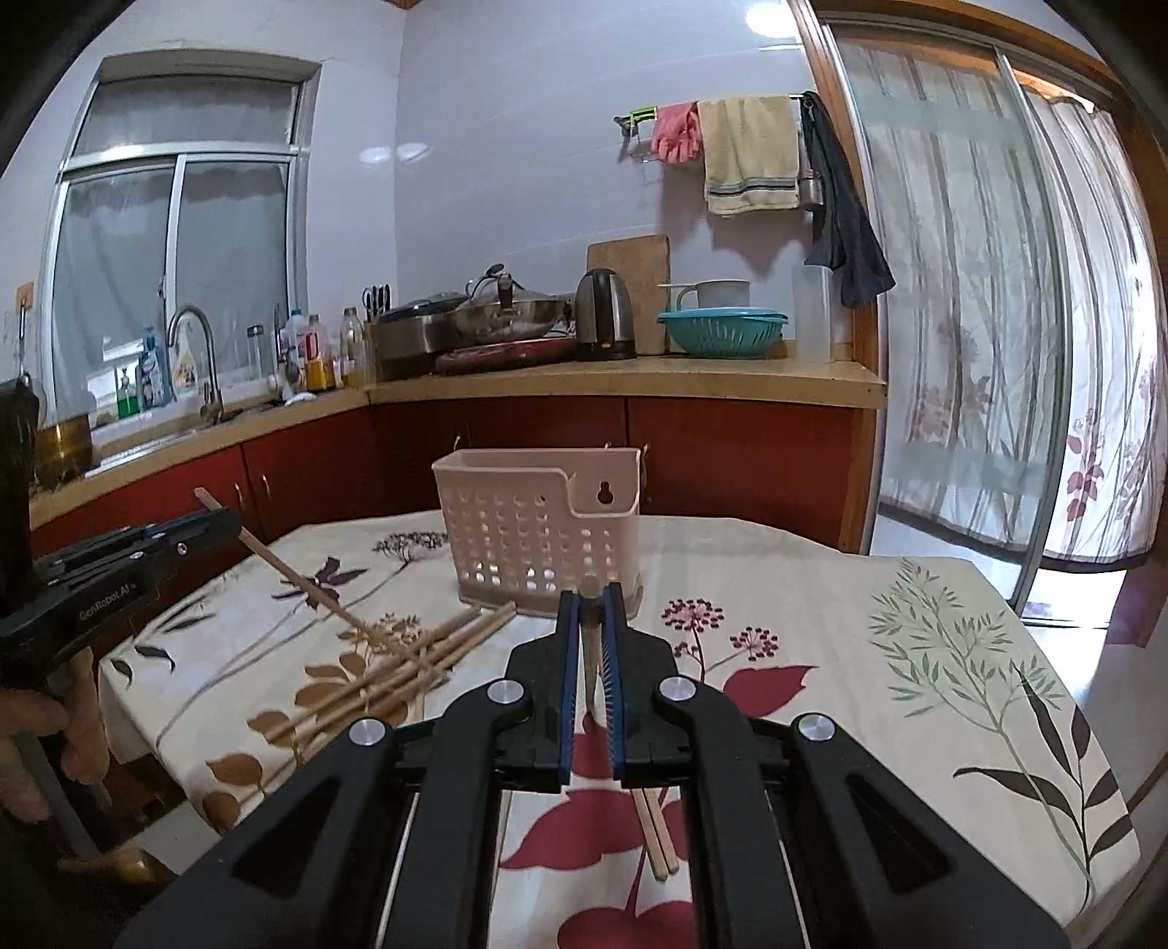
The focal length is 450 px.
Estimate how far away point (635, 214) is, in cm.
111.9
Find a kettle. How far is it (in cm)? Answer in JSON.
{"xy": [602, 308], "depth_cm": 97.6}
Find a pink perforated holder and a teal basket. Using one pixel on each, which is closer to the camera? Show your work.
Pink perforated holder: pixel (533, 518), depth ≈ 37.7 cm
Teal basket: pixel (728, 334), depth ≈ 87.8 cm
Comparison: 37.7 < 87.8
Closer: pink perforated holder
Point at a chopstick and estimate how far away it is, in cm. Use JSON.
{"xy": [249, 539], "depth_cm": 18.0}
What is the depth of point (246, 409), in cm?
108.0
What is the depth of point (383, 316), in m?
1.156
